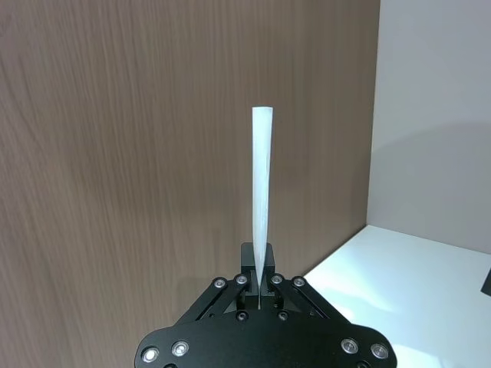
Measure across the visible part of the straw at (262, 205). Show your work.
Physical size ~ 8.8 cm
Endpoints: (262, 106), (262, 273)
Apparent size = 273 - 106 = 167 px
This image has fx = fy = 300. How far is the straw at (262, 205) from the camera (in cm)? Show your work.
Depth = focal length * physical size / apparent size = 300 * 8.8 / 167 = 15.8 cm
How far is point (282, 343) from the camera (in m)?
0.115
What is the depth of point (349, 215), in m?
0.704
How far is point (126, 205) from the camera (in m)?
0.278
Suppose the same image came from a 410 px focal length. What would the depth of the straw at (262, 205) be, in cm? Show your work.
Depth = focal length * physical size / apparent size = 410 * 8.8 / 167 = 21.6 cm
